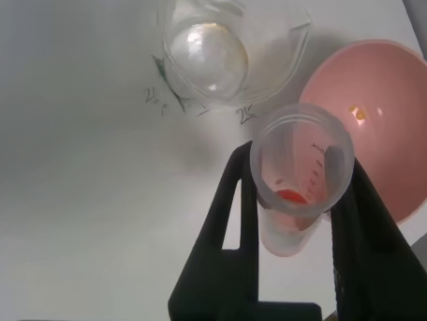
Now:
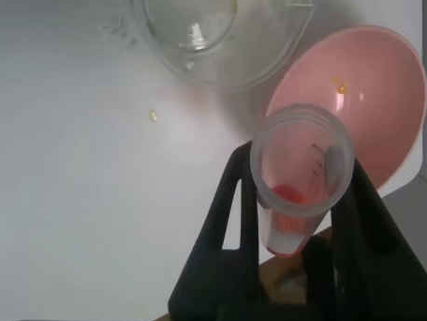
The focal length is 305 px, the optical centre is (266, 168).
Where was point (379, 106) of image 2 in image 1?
[401, 120]
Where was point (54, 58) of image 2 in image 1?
[100, 131]
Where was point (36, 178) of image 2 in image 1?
[86, 248]
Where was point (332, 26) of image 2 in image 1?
hidden
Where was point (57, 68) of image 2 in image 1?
[102, 140]
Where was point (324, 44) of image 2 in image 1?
[330, 62]
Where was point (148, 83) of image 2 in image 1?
[180, 140]
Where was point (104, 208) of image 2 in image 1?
[151, 273]
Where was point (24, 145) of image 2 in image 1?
[76, 216]
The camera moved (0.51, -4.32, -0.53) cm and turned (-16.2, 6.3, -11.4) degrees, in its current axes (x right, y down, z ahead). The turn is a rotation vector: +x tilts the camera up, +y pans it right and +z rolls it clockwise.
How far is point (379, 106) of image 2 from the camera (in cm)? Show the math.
Same point in image 1: (401, 120)
Lens distortion: small
Corrected for the turn = (401, 120) rotated by (16.2, -6.3, 11.4) degrees = (387, 56)
Shift in y = 56 − 106 = -50 px
Pixels from centre = 56 − 168 = -112 px
Depth = (focal length × move down − pixels from centre × move ahead) ÷ shift = (305 × (-4.32) − (-112) × (-0.53)) ÷ (-50) = (-1317.6 − 59.36) ÷ (-50) = -1376.96 ÷ (-50) = 27.5 cm
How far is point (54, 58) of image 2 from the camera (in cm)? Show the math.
Same point in image 1: (100, 131)
Lens distortion: small
Corrected for the turn = (100, 131) rotated by (16.2, -6.3, 11.4) degrees = (56, -11)
Shift in y = -11 − 58 = -69 px
Pixels from centre = -11 − 168 = -179 px
Depth = (focal length × move down − pixels from centre × move ahead) ÷ shift = (305 × (-4.32) − (-179) × (-0.53)) ÷ (-69) = (-1317.6 − 94.87) ÷ (-69) = -1412.47 ÷ (-69) = 20.5 cm
